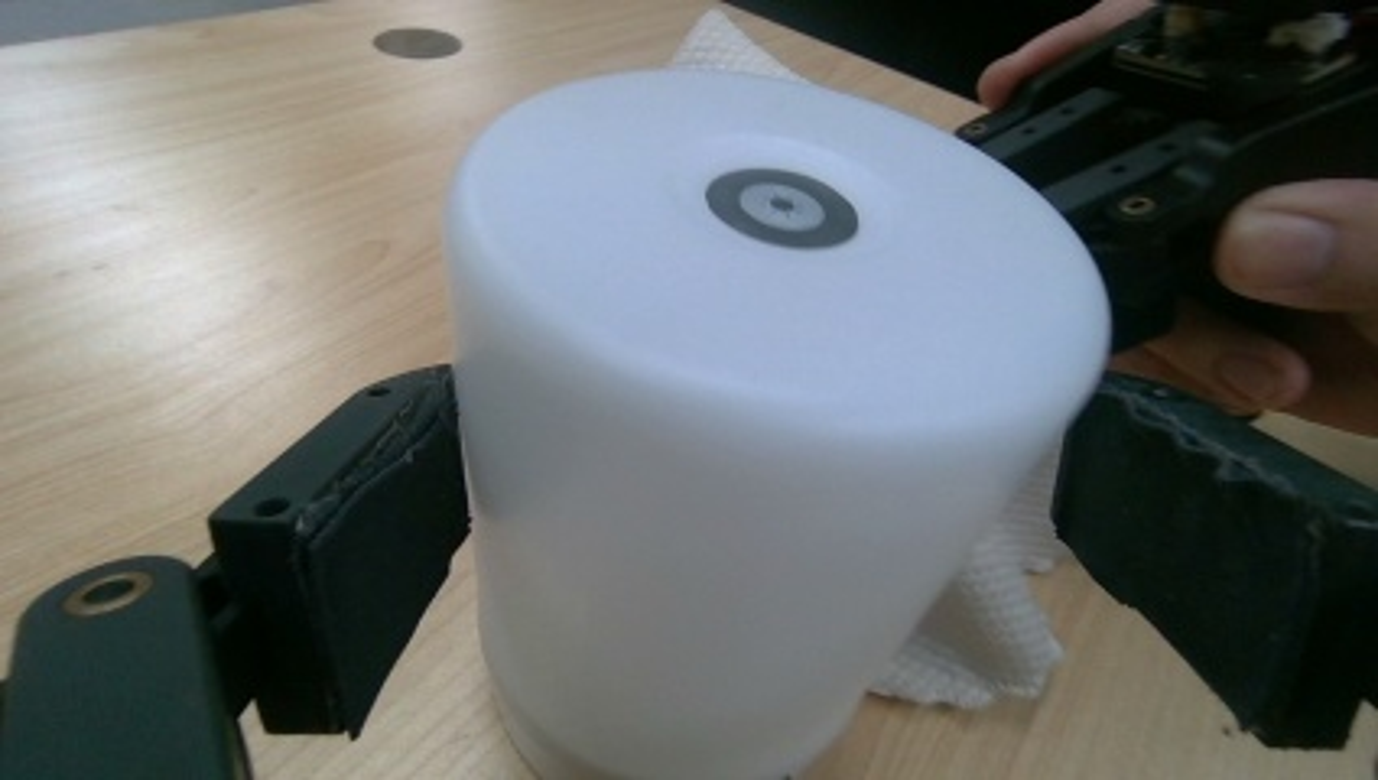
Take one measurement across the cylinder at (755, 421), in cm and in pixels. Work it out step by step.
Real span ≈ 6.7 cm
Edge pixels: (463, 441), (1086, 399)
Span in the image = √((1086 − 463)² + (441 − 399)²) = 624 px
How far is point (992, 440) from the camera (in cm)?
6.2
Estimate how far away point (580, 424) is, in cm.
6.5
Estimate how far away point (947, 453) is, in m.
0.06
